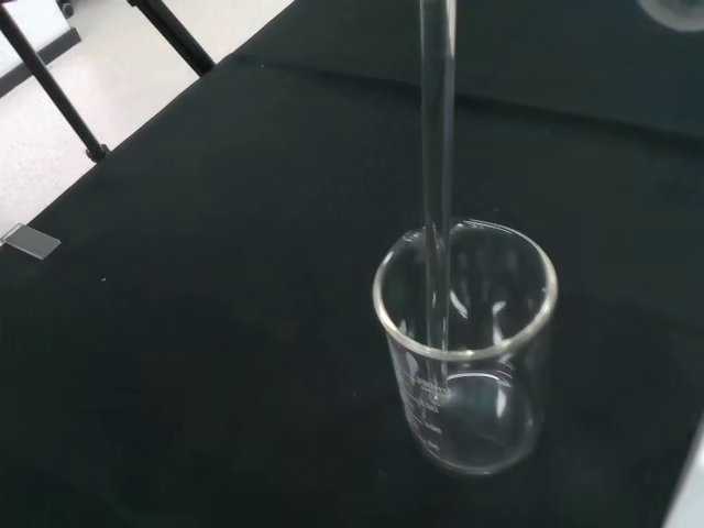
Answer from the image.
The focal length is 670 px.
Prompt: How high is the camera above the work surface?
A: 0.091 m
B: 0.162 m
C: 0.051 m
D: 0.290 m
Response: D

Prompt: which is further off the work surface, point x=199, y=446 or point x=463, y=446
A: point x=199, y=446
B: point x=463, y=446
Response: B

